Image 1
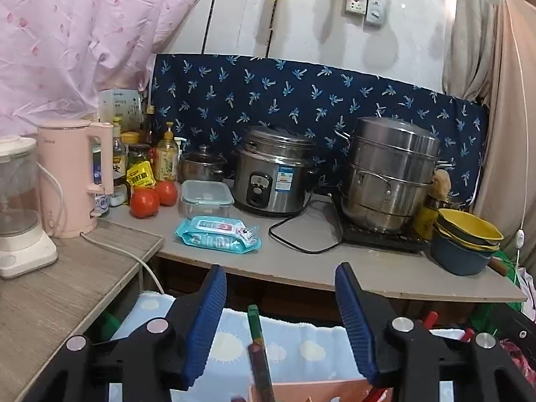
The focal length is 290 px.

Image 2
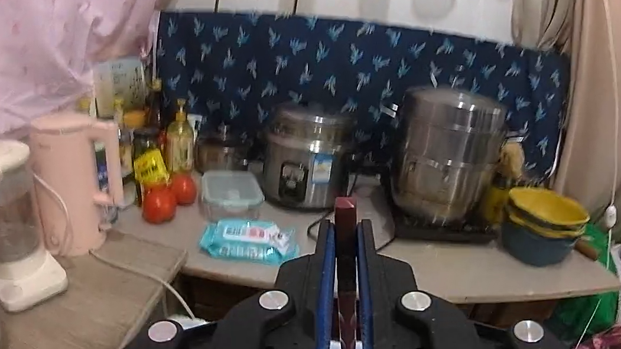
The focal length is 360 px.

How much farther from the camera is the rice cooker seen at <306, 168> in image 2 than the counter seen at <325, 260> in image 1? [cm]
19.6 centimeters
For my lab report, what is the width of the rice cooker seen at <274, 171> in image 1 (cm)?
24.1 centimeters
